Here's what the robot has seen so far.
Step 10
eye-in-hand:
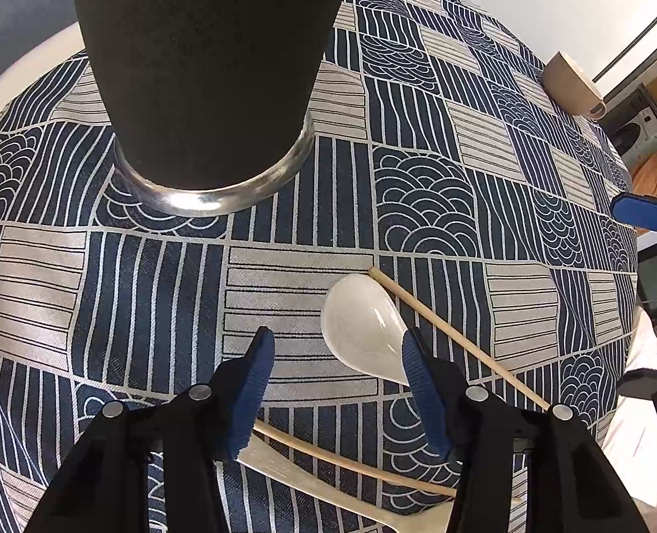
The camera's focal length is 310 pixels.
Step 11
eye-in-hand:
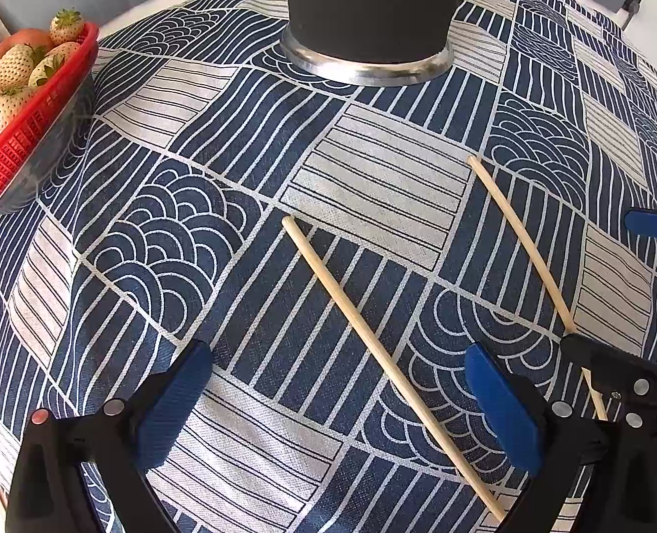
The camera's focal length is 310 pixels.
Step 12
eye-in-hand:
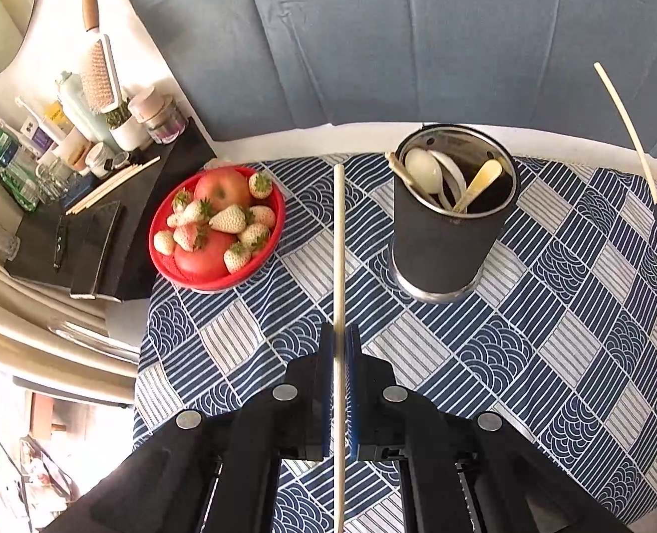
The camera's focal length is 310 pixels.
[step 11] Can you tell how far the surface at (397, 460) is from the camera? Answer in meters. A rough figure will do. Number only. 0.10
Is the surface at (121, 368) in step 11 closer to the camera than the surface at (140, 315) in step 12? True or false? True
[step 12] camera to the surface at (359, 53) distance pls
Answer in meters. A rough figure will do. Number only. 0.35
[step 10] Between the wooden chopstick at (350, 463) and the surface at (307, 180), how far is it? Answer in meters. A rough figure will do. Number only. 0.14
